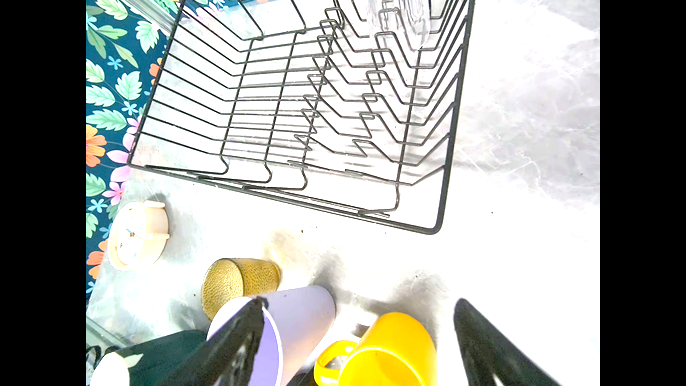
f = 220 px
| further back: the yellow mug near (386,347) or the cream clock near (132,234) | The cream clock. |
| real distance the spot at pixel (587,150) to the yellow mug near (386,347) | 27.9 cm. |
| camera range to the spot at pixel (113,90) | 59.5 cm. |
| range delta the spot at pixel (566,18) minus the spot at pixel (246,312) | 15.1 cm. |
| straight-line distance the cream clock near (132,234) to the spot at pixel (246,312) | 54.2 cm. |
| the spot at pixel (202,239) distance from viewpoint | 42.8 cm. |
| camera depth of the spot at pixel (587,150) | 21.4 cm. |
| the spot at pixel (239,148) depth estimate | 42.6 cm. |
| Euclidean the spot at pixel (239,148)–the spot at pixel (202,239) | 17.7 cm. |
